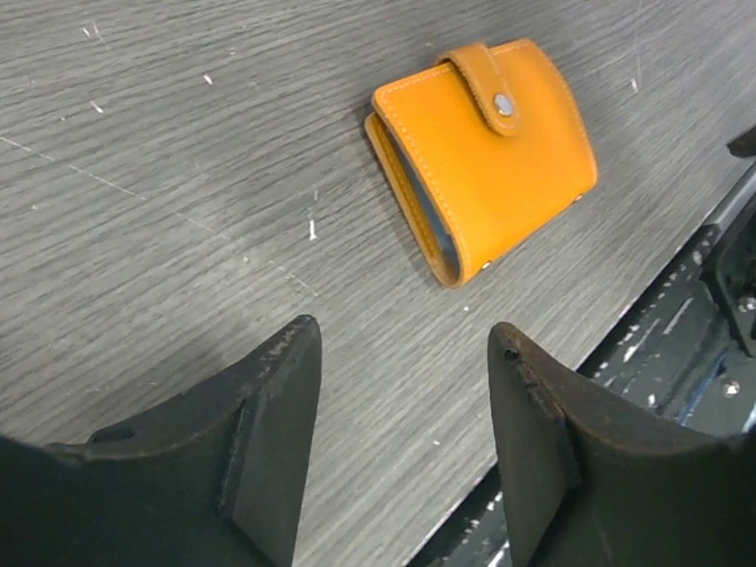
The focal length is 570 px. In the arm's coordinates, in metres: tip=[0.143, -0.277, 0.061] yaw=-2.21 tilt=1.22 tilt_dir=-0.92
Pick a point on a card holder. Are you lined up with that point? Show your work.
Card holder: pixel (476, 134)
Spot straight below the gripper: (317, 351)
Offset right in the picture: about 0.051 m
Offset up in the picture: about 0.084 m
Picture right, in the arm's axes = (cos(yaw), sin(yaw)) = (cos(-2.21), sin(-2.21)) = (-0.597, -0.803)
Picture up, in the arm's axes = (-sin(yaw), cos(yaw)) = (0.803, -0.597)
Move = offset right * picture right + offset up * picture up = 0.051 * (-0.597, -0.803) + 0.084 * (0.803, -0.597) = (0.037, -0.091) m
Goal = tip + move = (0.143, -0.277) + (0.037, -0.091) = (0.180, -0.368) m
Distance to move = sqrt(0.037^2 + (-0.091)^2) = 0.098 m
Lined up (within 0.02 m)? 0.098 >= 0.02, so no
